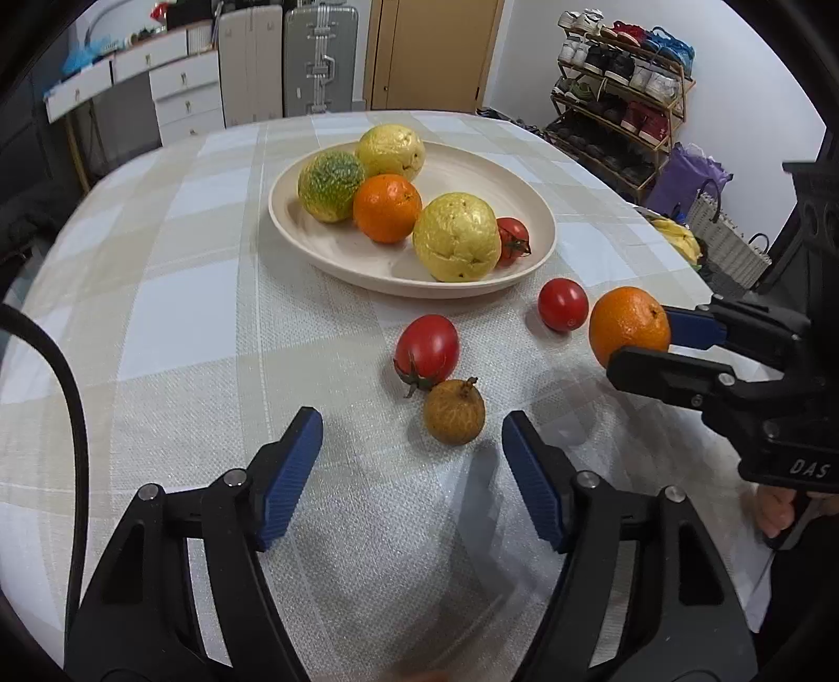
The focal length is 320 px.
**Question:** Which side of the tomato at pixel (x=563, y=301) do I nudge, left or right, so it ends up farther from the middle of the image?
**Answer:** Left.

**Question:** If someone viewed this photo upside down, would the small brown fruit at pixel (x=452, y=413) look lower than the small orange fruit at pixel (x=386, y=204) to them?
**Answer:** No.

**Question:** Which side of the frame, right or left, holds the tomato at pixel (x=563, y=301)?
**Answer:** Right.

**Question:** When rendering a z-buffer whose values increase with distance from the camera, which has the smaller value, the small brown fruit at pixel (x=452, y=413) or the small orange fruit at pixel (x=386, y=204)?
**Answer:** The small brown fruit.

